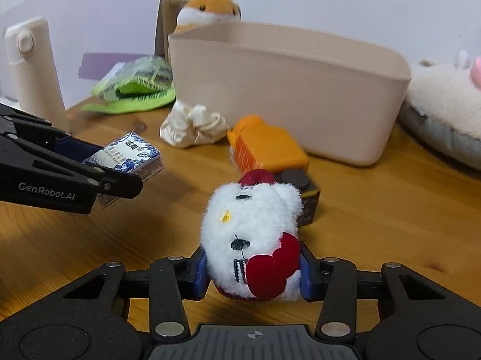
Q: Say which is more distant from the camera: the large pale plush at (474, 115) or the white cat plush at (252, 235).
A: The more distant is the large pale plush.
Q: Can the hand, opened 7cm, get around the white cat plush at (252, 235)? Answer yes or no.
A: Yes.
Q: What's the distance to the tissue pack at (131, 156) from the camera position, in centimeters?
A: Approximately 20.2cm.
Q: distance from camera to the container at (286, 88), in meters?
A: About 0.276m from the camera.
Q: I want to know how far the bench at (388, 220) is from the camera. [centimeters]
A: The camera is 25.3cm from the bench at (388, 220).
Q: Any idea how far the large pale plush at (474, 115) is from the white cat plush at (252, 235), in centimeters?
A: About 33.1cm apart.
